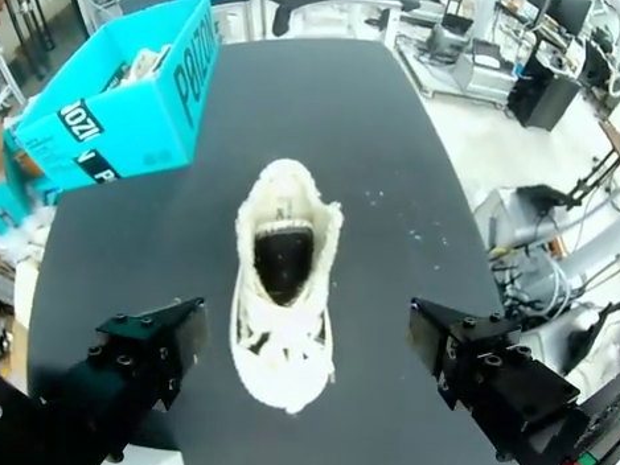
How far is the spot at pixel (102,91) from where the picture was taken? In centimeters, please. A rough figure will do.
approximately 45 centimetres

How far does the camera sit from the spot at pixel (250,367)? In centimeters, please. A rough figure will do.
approximately 22 centimetres

Estimate depth: the spot at pixel (391,71). In centimeters, please. A rough figure will do.
approximately 52 centimetres

Distance from the spot at pixel (302,387) to the spot at pixel (391,71)? In centimeters, please. A rough figure will do.
approximately 60 centimetres

The spot at pixel (147,226) — depth? In centimeters, please. A rough figure will do.
approximately 33 centimetres

Please tell me the depth of the spot at pixel (347,262) as seen from the camera. In centimeters, please. A rough figure will do.
approximately 32 centimetres

how far away is the spot at pixel (302,387) from the camera in this shot
In centimeters, please. A rough figure will do.
approximately 23 centimetres

